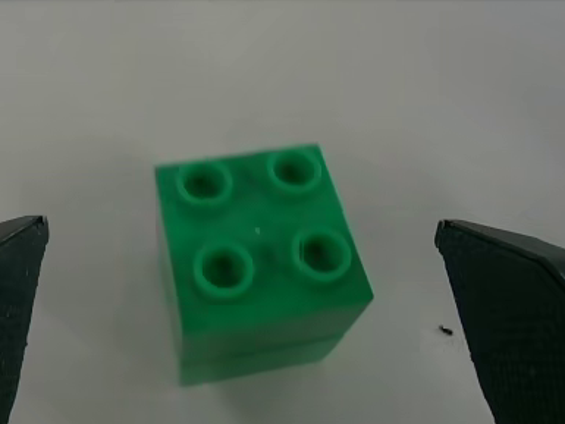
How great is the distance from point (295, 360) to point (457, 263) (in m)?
0.04

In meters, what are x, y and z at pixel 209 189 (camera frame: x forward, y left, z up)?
(0.108, 0.014, 0.004)

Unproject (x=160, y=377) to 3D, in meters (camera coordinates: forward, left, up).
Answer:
(0.117, 0.025, -0.034)

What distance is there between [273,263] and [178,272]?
0.053 feet

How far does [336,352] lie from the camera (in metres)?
0.12

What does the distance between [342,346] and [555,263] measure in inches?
2.11

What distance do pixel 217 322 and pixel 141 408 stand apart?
0.03m

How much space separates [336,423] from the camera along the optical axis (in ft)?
0.38

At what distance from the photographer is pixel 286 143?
0.15 meters

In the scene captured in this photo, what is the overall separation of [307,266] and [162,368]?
41 millimetres

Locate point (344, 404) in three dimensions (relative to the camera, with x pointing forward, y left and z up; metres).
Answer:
(0.117, -0.012, -0.038)

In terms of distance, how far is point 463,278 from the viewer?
10.2 cm

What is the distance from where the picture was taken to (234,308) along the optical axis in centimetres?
9.5

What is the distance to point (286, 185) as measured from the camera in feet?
0.35

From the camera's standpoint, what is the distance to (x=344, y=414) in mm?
116

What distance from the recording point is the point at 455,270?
4.16 inches

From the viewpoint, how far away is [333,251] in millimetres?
102
